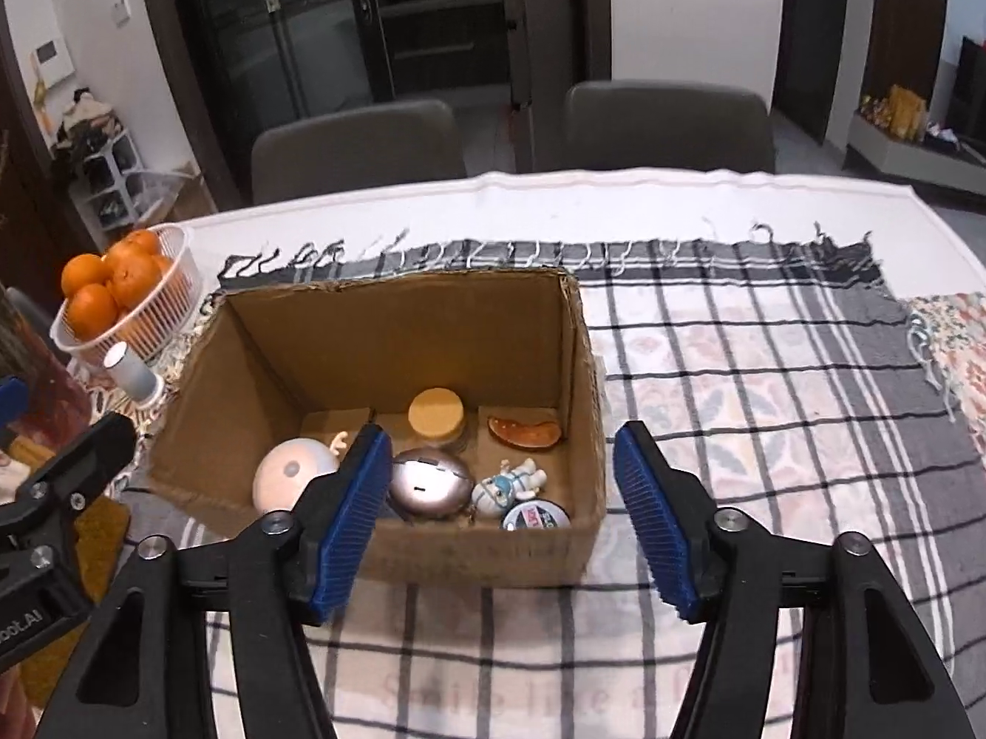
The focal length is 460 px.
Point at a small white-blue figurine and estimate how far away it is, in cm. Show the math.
Pixel: (520, 484)
Edge pixels: (472, 504), (538, 468)
Span in the image = √((538 - 472)² + (504 - 468)²) = 75 px
Actual span ≈ 5.1 cm
Distance from the camera = focal length × actual span / span in the image = 460 × 5.1 / 75 = 31.3 cm
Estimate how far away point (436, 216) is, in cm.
59.0
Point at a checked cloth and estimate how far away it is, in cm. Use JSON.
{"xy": [766, 364], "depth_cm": 37.0}
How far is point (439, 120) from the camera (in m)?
0.635
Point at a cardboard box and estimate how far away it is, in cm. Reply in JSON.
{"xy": [318, 358], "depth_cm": 31.5}
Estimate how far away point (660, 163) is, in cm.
66.8
